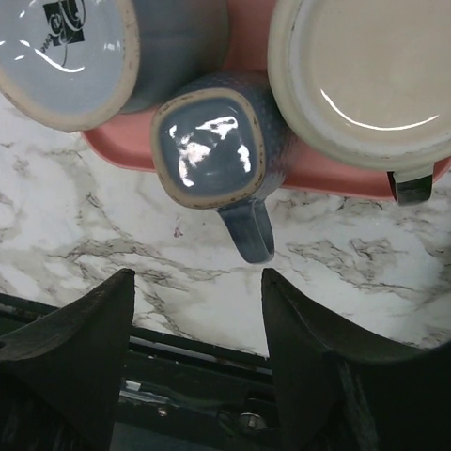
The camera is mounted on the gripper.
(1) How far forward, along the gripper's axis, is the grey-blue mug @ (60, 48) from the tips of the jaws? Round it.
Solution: Approximately 6 cm
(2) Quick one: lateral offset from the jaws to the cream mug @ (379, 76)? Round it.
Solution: Right: 6 cm
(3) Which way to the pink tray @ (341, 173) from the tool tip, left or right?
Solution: Right
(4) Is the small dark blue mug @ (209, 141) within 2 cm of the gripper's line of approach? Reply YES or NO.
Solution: NO
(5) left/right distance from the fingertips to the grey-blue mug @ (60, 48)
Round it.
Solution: Left: 5 cm
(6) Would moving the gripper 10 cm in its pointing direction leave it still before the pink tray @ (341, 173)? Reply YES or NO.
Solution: NO
